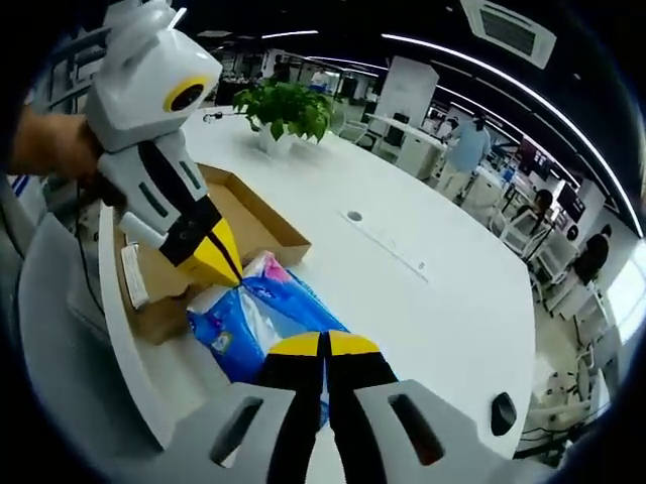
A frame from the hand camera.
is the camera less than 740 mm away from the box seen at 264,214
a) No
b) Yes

b) Yes

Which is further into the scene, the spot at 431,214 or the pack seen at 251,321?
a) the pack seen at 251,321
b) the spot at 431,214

b) the spot at 431,214

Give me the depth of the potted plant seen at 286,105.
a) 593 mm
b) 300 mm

a) 593 mm

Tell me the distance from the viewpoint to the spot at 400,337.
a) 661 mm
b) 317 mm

b) 317 mm

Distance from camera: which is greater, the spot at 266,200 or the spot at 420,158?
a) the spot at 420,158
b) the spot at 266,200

a) the spot at 420,158

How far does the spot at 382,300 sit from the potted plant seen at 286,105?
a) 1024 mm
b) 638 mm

b) 638 mm

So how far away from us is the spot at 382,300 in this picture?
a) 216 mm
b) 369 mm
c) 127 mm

b) 369 mm

